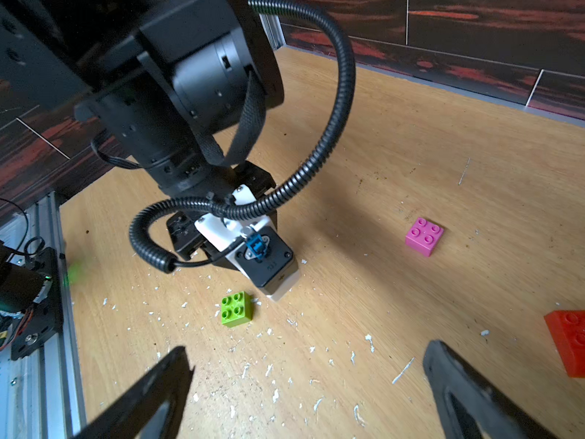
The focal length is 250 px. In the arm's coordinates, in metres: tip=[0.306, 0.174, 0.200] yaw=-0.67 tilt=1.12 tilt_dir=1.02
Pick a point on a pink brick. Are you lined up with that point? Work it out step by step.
Pink brick: pixel (424, 236)
Where the gripper would land if it went straight down: (348, 393)
Offset right in the image ≈ 0.105 m
Offset up in the image ≈ 0.141 m
Image right, in the arm's axes = (cos(yaw), sin(yaw)) = (cos(-0.67), sin(-0.67)) = (0.784, -0.621)
Image up, in the arm's axes = (-sin(yaw), cos(yaw)) = (0.621, 0.784)
Move = offset right * image right + offset up * image up = 0.105 * (0.784, -0.621) + 0.141 * (0.621, 0.784) = (0.170, 0.045) m
Target = tip + move = (0.306, 0.174) + (0.170, 0.045) = (0.476, 0.219) m
Distance to move = sqrt(0.170^2 + 0.045^2) = 0.176 m
Lined up (within 0.02 m)? 0.176 >= 0.02, so no
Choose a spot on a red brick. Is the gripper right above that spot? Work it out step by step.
Red brick: pixel (584, 343)
Where the gripper would land if it went straight down: (348, 393)
Offset right in the image ≈ 0.198 m
Offset up in the image ≈ 0.030 m
Image right, in the arm's axes = (cos(yaw), sin(yaw)) = (cos(-0.67), sin(-0.67)) = (0.784, -0.621)
Image up, in the arm's axes = (-sin(yaw), cos(yaw)) = (0.621, 0.784)
Move = offset right * image right + offset up * image up = 0.198 * (0.784, -0.621) + 0.030 * (0.621, 0.784) = (0.174, -0.099) m
Target = tip + move = (0.306, 0.174) + (0.174, -0.099) = (0.480, 0.075) m
Distance to move = sqrt(0.174^2 + (-0.099)^2) = 0.200 m
Lined up (within 0.02 m)? 0.200 >= 0.02, so no
